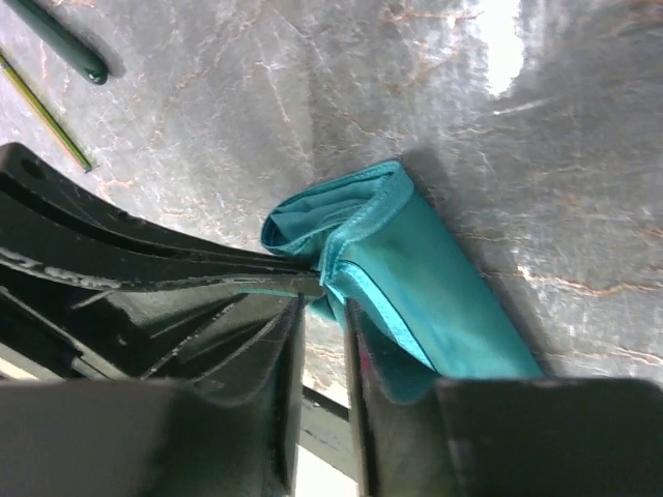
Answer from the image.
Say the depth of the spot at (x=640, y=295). Roughly 4.7 in
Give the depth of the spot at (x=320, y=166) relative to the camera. Roughly 6.7 in
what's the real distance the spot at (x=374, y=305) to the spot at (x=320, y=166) Roughly 2.4 in
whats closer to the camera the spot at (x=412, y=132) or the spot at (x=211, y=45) The spot at (x=412, y=132)
